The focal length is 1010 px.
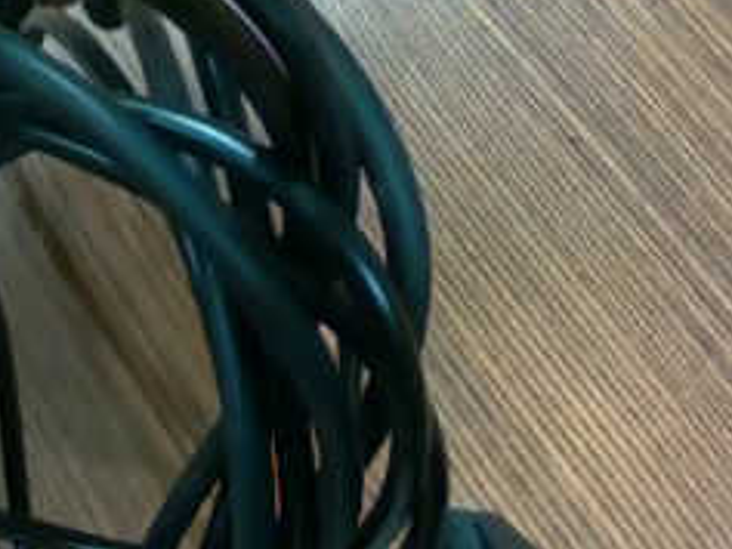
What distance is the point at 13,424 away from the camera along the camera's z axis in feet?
0.61

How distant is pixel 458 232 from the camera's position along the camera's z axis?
0.21 m

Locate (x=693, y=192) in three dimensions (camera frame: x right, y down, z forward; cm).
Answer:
(6.7, -1.8, 21.7)

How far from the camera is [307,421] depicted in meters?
0.10

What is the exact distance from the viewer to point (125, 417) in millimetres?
190

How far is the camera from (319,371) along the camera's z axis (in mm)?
91

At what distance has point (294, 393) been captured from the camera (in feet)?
0.31

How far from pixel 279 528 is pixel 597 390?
0.375ft

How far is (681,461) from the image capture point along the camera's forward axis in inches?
7.95

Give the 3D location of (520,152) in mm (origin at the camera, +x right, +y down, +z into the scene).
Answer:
(31, -26, 215)

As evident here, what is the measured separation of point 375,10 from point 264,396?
14.4 cm

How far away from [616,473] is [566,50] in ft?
0.29

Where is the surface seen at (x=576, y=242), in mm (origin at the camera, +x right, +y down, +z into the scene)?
(42, -7, 211)

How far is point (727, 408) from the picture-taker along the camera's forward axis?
206 millimetres

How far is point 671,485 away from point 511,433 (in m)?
0.03

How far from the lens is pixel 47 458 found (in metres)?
0.19

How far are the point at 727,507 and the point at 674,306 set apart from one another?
3.9cm
